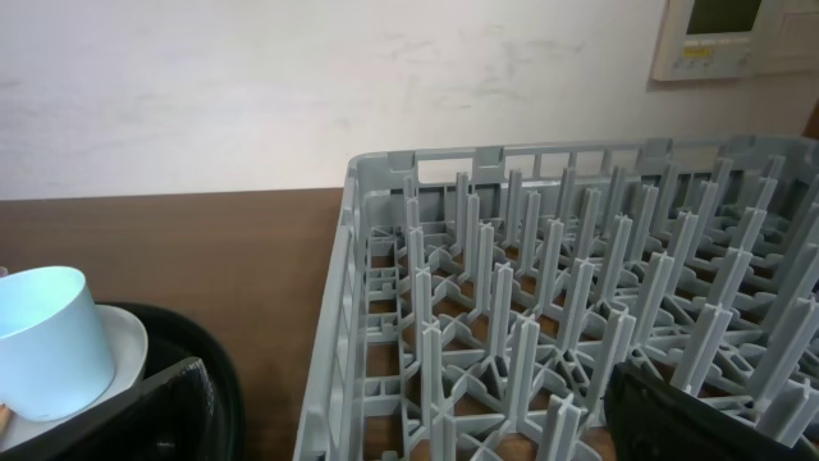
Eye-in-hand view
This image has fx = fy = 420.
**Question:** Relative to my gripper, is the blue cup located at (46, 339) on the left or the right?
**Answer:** That's left.

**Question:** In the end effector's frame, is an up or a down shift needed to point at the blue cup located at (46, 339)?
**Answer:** The gripper should go down.

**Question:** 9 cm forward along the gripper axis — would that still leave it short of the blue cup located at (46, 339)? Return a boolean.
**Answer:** True

